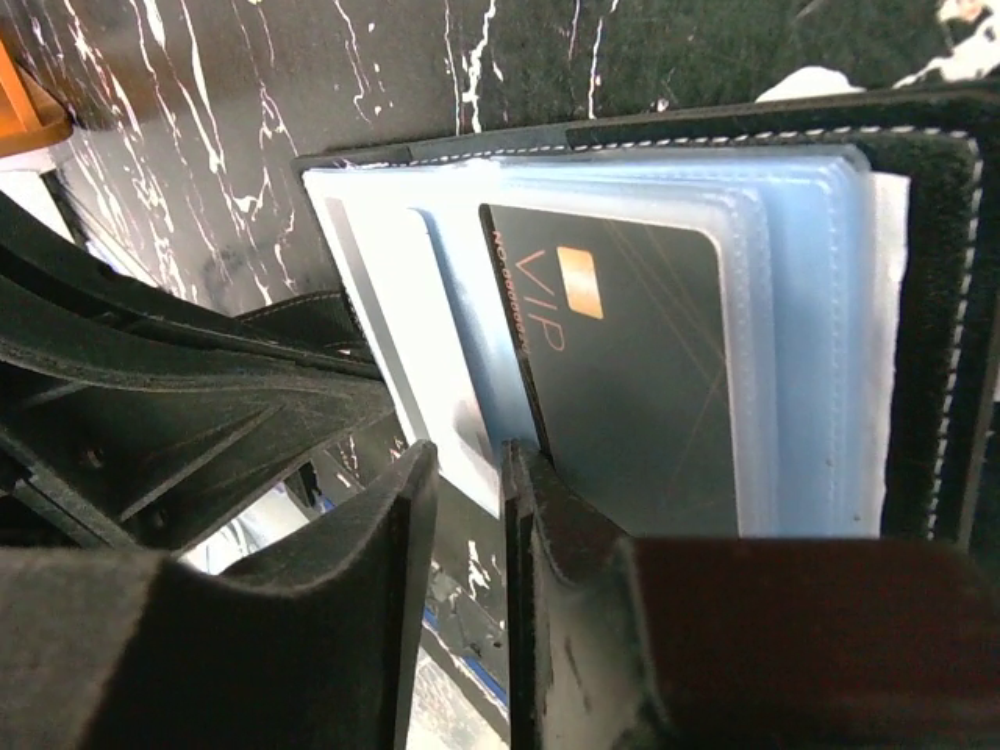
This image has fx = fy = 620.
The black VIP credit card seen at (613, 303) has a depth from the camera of 9.5 centimetres.
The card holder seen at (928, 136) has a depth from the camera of 6.3 centimetres.
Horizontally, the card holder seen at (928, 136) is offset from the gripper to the right.
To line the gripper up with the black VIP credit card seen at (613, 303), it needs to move 2.5 centimetres right.
